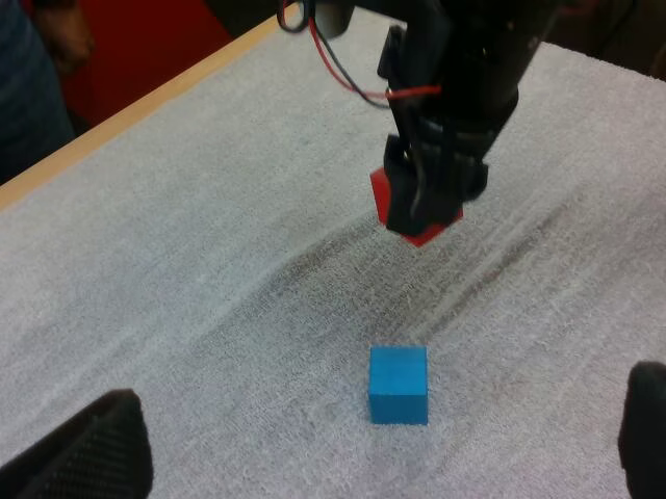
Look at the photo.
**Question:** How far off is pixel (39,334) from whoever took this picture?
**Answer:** About 0.545m from the camera.

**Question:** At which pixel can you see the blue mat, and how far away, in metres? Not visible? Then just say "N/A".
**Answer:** N/A

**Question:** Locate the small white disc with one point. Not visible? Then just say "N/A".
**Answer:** N/A

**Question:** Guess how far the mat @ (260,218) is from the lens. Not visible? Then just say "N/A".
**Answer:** About 0.603m.

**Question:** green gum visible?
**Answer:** No

